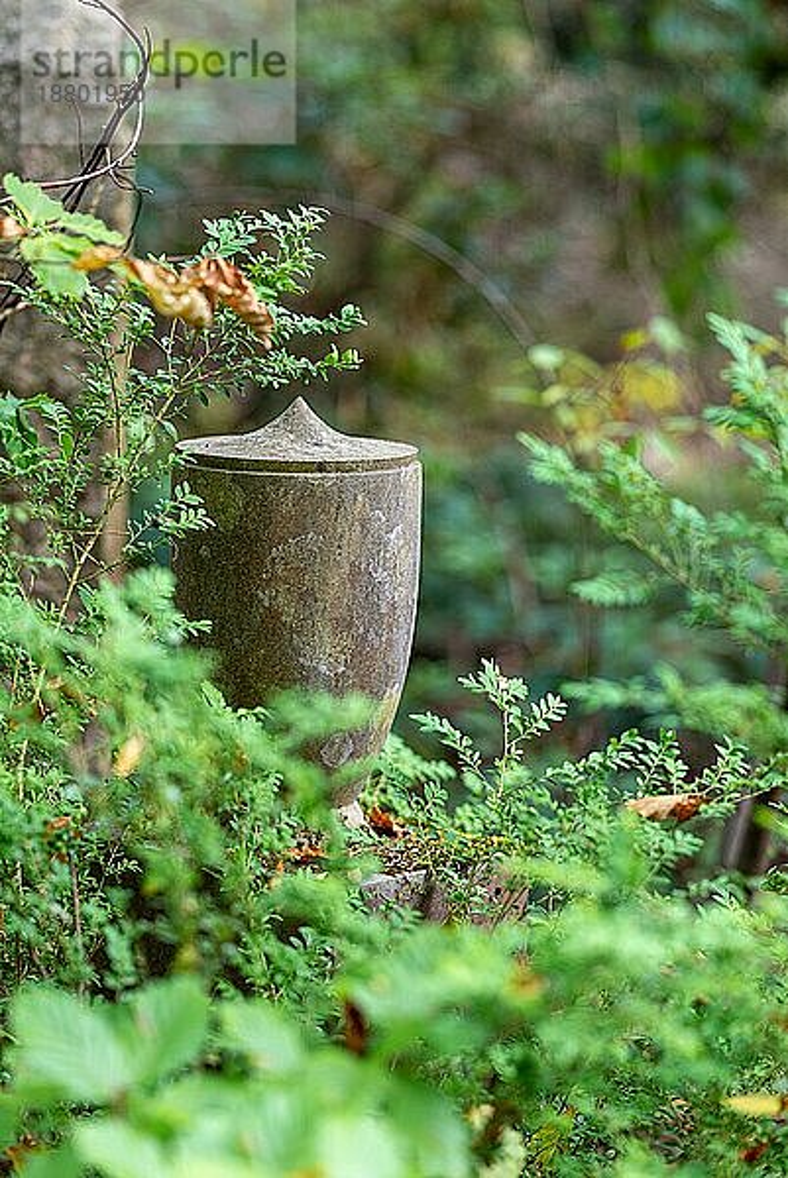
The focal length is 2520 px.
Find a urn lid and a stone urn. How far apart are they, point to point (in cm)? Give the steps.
Urn lid: pixel (297, 448), depth ≈ 251.7 cm
Stone urn: pixel (307, 570), depth ≈ 245.8 cm
Difference in the image plane ≈ 12.3 cm
Depth difference = 251.7 − 245.8 = 5.9 cm
Total distance = √(difference in the image plane² + depth difference²) = √(12.3² + 5.9²) = 13.6 cm
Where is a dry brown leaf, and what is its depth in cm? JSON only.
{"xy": [171, 293], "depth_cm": 207.0}
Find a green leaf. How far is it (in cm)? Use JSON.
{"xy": [67, 1051], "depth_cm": 149.0}
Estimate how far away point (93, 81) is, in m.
3.023
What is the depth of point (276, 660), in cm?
247.9
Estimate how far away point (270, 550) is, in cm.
245.4
